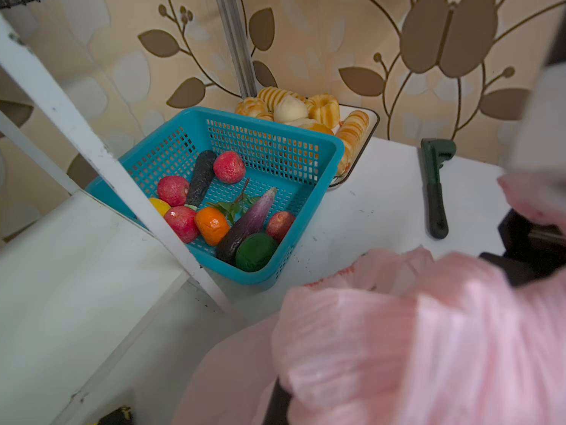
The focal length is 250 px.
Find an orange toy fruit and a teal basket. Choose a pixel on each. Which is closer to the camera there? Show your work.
Orange toy fruit: pixel (211, 224), depth ≈ 39.1 cm
Teal basket: pixel (290, 157), depth ≈ 46.5 cm
Compare the depths: 39.1 < 46.5
Answer: orange toy fruit
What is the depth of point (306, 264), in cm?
39.6
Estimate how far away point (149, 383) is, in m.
0.32
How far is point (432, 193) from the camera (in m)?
0.44
